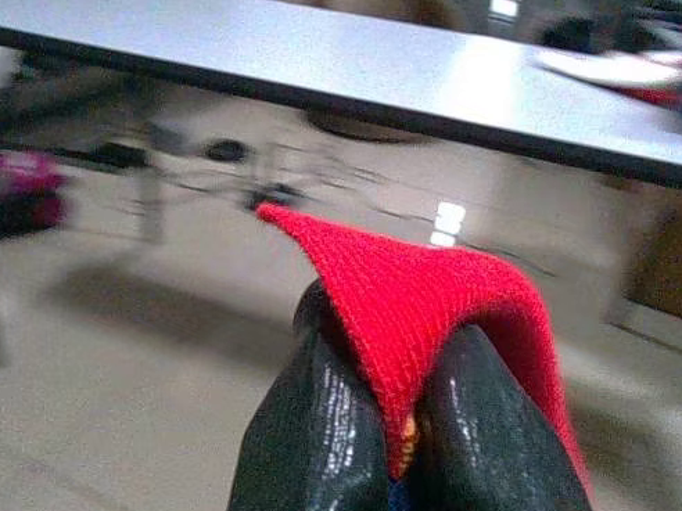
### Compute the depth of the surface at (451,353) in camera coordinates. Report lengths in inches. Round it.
3 inches, roughly.

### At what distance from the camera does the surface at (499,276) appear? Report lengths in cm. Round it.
Close to 8 centimetres.

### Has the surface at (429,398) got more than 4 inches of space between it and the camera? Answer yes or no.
No

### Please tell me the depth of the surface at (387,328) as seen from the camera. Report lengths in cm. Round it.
6 centimetres or so.

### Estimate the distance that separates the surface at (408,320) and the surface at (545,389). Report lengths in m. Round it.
About 0.05 metres apart.

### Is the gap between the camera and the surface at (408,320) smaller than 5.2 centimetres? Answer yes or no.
No

